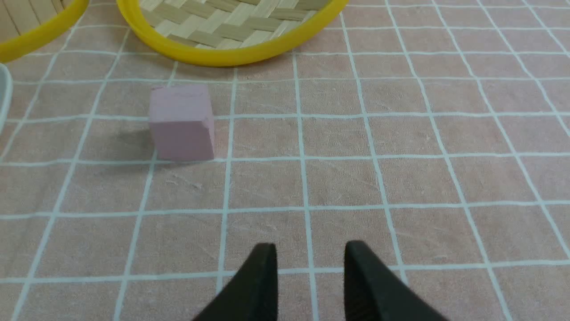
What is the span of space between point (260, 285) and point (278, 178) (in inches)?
6.54

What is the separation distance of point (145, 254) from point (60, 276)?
0.139ft

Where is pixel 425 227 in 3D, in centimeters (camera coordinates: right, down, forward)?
(7.6, 3.5, 23.4)

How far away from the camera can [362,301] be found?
0.307ft

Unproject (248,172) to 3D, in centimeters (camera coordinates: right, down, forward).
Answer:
(-2.9, 0.3, 25.7)

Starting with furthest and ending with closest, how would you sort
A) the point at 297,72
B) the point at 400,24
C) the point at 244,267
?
the point at 400,24 > the point at 297,72 > the point at 244,267

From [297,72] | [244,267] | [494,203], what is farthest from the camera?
[297,72]

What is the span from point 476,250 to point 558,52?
9.21 inches

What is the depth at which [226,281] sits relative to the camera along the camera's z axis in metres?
0.209

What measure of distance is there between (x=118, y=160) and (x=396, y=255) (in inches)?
7.13

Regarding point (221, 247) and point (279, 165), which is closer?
point (221, 247)

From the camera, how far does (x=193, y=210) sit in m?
0.237

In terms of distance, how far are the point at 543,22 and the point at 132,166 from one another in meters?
0.388

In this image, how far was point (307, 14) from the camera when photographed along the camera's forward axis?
0.325 m

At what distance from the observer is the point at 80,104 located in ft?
0.961

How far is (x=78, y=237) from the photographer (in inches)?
8.81

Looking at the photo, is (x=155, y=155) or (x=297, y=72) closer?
(x=155, y=155)

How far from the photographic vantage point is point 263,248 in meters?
0.110

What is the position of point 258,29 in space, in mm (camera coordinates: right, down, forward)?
(-29, -113, 330)

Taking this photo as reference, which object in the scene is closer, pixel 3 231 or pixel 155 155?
pixel 3 231

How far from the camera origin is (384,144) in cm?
27.6

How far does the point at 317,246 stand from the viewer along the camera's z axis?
224 millimetres

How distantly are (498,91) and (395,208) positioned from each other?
0.487 ft
